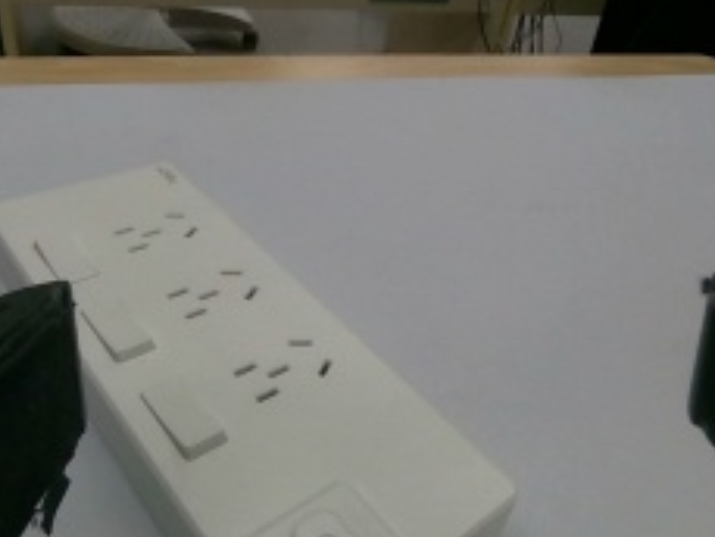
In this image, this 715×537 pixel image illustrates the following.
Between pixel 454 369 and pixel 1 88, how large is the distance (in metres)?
0.317

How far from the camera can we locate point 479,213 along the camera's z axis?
14.63 inches

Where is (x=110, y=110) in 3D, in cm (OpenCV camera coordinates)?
(-14.8, -9.4, 39.7)

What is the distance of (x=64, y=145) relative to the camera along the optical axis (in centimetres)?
35.7

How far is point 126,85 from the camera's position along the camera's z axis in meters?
0.424

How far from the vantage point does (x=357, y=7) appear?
158.7cm

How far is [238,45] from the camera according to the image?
6.933 feet

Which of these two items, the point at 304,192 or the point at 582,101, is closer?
the point at 304,192

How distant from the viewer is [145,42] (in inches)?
70.67

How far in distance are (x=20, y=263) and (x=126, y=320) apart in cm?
5.2

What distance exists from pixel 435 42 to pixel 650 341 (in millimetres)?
1763

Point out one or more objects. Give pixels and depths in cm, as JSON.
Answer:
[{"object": "power strip", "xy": [232, 391], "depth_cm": 21.4}]

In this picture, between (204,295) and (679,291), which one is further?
(679,291)

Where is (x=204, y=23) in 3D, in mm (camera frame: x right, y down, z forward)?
(-479, -765, 2084)

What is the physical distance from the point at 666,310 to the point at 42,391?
313 millimetres

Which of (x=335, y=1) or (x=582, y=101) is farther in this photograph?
(x=335, y=1)

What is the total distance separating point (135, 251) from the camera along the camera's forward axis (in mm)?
261

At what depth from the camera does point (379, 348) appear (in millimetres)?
277
